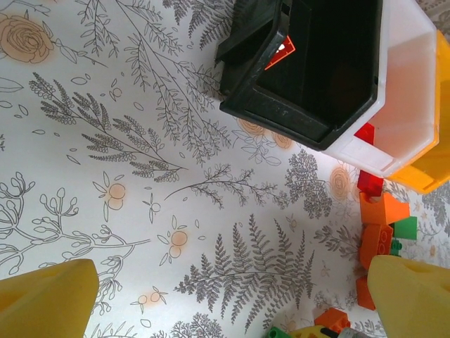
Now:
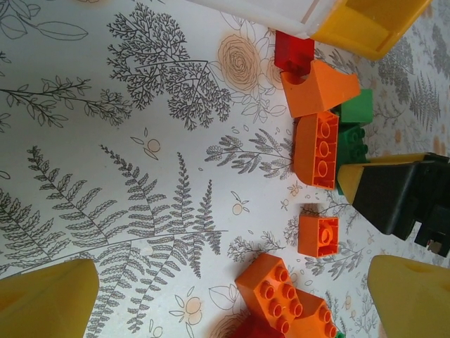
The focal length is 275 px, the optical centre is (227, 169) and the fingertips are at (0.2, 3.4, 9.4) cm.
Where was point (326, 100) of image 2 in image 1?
[388, 218]
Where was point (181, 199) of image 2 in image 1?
[299, 257]
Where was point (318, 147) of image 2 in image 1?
[378, 247]
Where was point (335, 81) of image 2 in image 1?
[395, 207]
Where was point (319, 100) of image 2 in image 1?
[384, 217]
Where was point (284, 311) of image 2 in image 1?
out of view
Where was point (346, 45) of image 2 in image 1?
[404, 184]
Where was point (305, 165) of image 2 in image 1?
[367, 256]
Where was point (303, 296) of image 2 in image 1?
out of view
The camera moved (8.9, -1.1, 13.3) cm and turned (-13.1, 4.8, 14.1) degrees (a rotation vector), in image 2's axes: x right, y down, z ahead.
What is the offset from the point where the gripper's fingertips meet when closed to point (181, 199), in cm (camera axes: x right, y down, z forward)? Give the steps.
Same point in image 1: (299, 257)
Lens distortion: small
Corrected for the turn = (299, 257) rotated by (13.1, -4.8, -14.1) degrees = (283, 175)
Disparity in x = 283 - 181 = 102 px
Pixels from centre = 283 - 227 = 56 px
Depth = (focal length × move right - pixels from centre × move ahead) / disparity = (275 × 8.9 - 56 × 13.3) / 102 = (2447.5 - 744.8) / 102 = 1702.7 / 102 = 16.7 cm
Right of the camera = (x - centre x) × depth / focal length = (181 - 227) × 16.7 / 275 = -2.8 cm
Down from the camera = (y - centre y) × depth / focal length = (199 - 169) × 16.7 / 275 = 1.8 cm
From the fingertips = (right, down, depth) - fingertips = (-2.8, 1.8, 16.7) - (0.2, 3.4, 9.4) = (-3.0, -1.6, 7.3) cm
Would closing now pinch that exact spot? no
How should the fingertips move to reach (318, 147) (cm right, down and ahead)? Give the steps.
Same point in image 1: (378, 247)
Lens distortion: small, but the parallax is too slight for a reliable depth
Depth ≈ 21.7 cm
Right of the camera = (x - centre x) × depth / focal length = (318 - 227) × 21.7 / 275 = 7.2 cm
Down from the camera = (y - centre y) × depth / focal length = (147 - 169) × 21.7 / 275 = -1.7 cm
From the fingertips = (right, down, depth) - fingertips = (7.2, -1.7, 21.7) - (0.2, 3.4, 9.4) = (7.0, -5.1, 12.3) cm
Would closing now pinch that exact spot? no
